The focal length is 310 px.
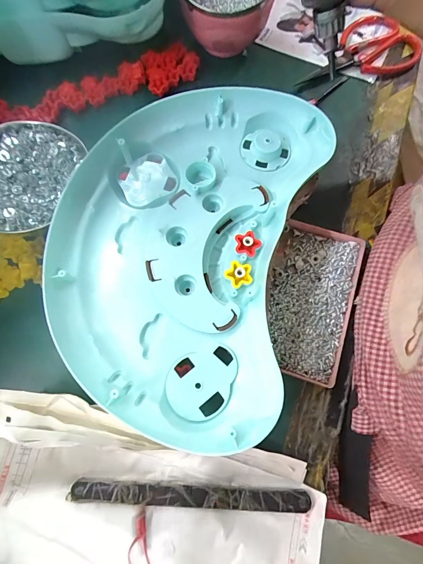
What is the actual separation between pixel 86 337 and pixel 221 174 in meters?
0.20

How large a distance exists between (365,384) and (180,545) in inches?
8.09

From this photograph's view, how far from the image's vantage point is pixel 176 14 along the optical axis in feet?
1.42

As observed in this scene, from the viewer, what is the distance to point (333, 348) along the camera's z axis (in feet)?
1.00

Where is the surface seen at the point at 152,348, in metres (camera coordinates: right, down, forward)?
(-0.052, 0.059, 0.278)

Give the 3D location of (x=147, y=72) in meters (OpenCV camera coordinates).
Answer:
(-0.081, -0.268, 0.399)

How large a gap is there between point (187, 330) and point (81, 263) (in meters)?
0.11

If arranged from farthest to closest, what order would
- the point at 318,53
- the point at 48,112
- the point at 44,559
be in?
the point at 318,53 → the point at 48,112 → the point at 44,559

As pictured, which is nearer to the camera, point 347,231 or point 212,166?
point 212,166

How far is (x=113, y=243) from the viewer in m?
0.30

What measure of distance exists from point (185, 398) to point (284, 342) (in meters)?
0.11

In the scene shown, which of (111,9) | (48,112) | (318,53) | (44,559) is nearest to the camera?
(44,559)

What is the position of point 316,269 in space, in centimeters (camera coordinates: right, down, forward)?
(11.3, -1.4, 33.6)

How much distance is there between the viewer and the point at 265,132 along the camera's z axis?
33.1cm

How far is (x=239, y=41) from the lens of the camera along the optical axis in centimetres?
40.5

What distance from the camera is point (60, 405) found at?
27.1cm

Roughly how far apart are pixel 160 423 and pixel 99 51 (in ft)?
1.37

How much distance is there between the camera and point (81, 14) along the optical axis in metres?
0.31

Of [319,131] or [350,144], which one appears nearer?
[319,131]

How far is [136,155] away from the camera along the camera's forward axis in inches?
12.73

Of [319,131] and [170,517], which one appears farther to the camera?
[319,131]

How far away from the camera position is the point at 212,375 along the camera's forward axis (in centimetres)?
26.6

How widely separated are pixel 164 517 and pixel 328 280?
0.27m
